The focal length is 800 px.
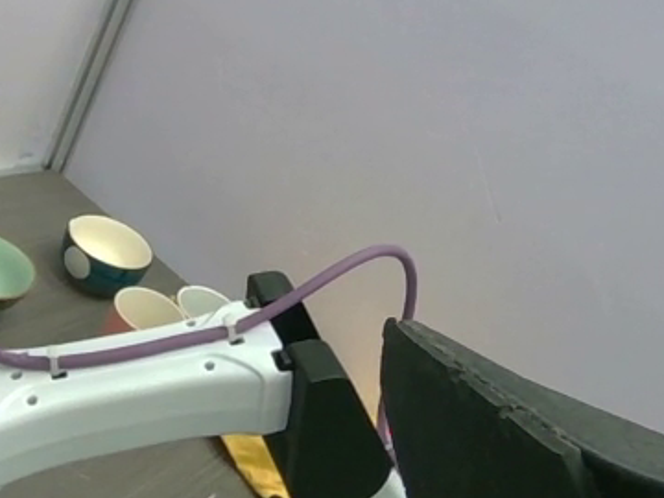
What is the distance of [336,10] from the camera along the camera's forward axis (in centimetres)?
98.3

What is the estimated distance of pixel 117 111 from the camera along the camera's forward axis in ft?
3.758

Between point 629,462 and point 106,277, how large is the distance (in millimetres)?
897

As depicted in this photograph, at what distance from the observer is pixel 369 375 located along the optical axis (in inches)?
41.07

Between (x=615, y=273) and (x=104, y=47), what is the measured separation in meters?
0.723

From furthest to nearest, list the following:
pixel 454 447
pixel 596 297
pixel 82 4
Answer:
1. pixel 82 4
2. pixel 596 297
3. pixel 454 447

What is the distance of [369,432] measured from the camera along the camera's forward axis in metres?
0.454

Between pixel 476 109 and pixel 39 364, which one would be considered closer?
pixel 39 364

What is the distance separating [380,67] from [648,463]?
91.7cm

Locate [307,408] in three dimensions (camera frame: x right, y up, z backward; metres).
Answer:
(-0.014, -0.082, -0.420)

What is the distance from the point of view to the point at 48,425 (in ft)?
1.236

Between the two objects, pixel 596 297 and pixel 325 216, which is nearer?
pixel 596 297

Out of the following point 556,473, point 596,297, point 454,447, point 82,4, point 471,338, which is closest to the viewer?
point 556,473

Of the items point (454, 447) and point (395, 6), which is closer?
point (454, 447)

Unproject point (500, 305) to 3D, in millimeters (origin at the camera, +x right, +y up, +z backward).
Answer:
(183, -63, -959)

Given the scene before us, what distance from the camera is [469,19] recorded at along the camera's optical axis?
36.25 inches

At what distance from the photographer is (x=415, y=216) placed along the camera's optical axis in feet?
3.223

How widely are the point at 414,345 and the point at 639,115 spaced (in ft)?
2.629

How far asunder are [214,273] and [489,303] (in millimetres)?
372

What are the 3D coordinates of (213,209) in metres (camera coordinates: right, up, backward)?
(-0.166, 0.055, -1.101)

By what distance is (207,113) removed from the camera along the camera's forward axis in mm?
1081

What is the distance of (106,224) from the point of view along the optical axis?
99.0cm

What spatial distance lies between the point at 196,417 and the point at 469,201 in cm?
59.8
